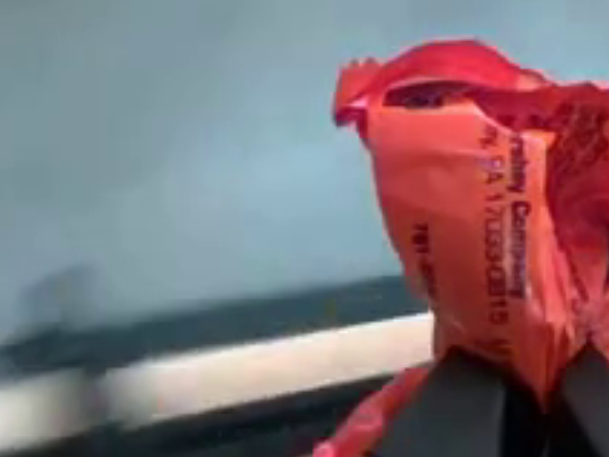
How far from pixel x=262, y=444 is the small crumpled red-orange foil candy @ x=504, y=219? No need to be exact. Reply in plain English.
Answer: Just about 21 centimetres.
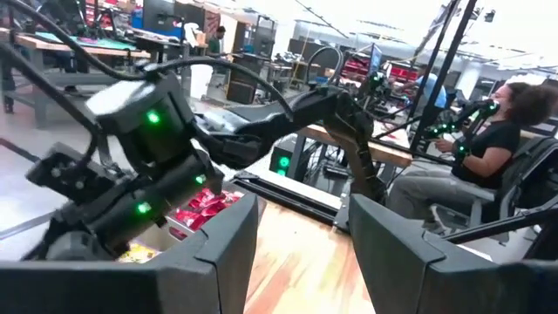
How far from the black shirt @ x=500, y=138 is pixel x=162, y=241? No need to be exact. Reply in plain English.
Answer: Just about 194 centimetres.
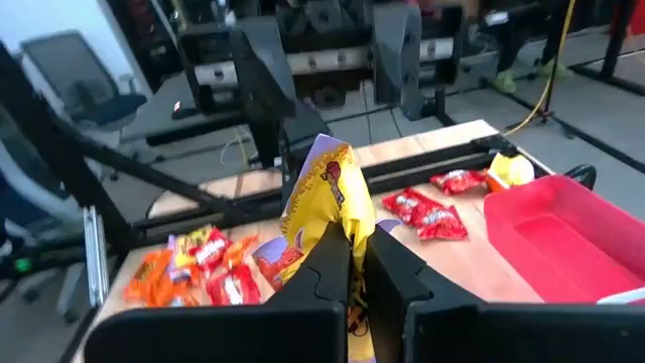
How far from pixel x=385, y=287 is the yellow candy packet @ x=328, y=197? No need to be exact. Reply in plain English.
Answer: Just about 5 centimetres.
